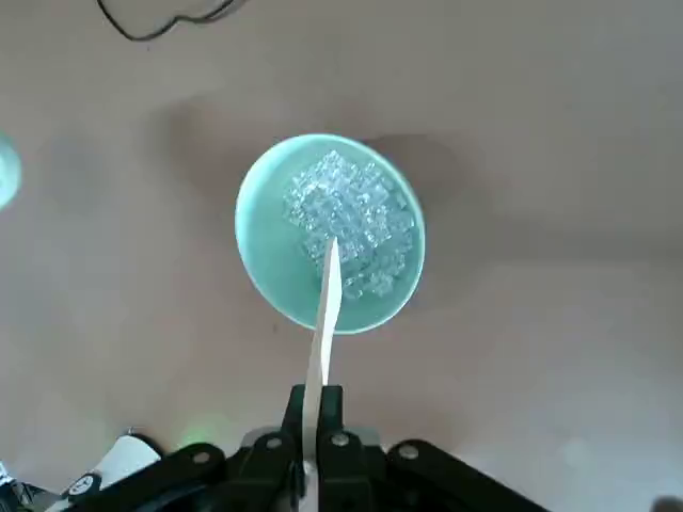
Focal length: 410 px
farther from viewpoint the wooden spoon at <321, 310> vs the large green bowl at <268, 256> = the large green bowl
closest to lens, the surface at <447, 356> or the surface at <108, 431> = the surface at <447, 356>
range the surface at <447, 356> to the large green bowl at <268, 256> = 0.244 m
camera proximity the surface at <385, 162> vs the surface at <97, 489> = the surface at <385, 162>
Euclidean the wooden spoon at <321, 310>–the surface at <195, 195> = 0.428 m
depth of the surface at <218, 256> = 0.581 m
